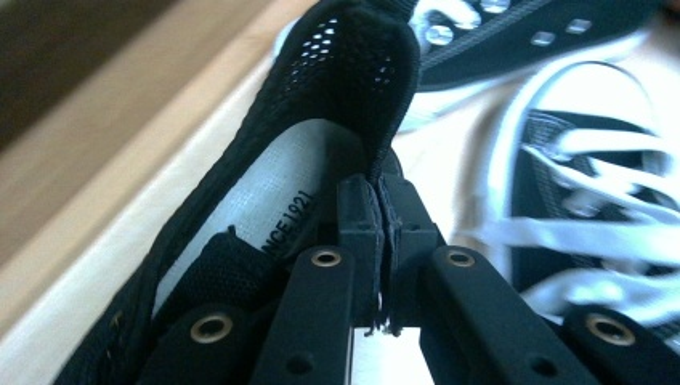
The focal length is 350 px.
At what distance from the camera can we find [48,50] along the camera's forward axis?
228mm

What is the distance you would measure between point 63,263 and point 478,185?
0.760 feet

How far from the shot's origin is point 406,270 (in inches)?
3.22

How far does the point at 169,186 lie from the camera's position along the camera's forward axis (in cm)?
20.0

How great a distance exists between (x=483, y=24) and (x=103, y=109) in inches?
8.90

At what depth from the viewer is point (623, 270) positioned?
0.119 metres

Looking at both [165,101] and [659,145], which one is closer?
[659,145]

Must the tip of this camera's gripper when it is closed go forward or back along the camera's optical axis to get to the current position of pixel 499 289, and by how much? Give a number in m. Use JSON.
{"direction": "back", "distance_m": 0.049}

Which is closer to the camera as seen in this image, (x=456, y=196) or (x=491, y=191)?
(x=491, y=191)

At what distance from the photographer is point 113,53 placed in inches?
9.01

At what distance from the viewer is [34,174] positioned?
0.195m

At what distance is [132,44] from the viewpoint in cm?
23.2

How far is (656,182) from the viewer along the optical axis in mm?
151

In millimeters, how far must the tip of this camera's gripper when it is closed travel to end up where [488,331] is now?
63

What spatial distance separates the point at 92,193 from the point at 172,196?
0.043m

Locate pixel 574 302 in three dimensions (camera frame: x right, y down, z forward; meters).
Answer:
(0.086, 0.040, 0.126)

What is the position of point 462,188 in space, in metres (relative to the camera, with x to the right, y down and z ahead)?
(0.073, -0.003, 0.207)

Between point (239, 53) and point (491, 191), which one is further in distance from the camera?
point (239, 53)

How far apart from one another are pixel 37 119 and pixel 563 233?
0.283 metres

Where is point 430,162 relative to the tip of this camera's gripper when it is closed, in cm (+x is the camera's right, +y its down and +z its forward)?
(4.6, -2.6, 9.9)

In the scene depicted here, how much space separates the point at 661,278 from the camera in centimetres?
11.1

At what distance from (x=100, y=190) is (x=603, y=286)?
9.42 inches

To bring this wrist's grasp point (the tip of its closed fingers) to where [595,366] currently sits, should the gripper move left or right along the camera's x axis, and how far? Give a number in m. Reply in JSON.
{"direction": "right", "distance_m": 0.029}

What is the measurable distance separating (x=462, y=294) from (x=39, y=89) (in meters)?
0.273

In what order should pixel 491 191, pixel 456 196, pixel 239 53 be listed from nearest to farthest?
pixel 491 191, pixel 456 196, pixel 239 53

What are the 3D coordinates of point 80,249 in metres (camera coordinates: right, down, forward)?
(-0.137, 0.030, 0.183)

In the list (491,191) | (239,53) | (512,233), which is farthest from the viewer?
(239,53)
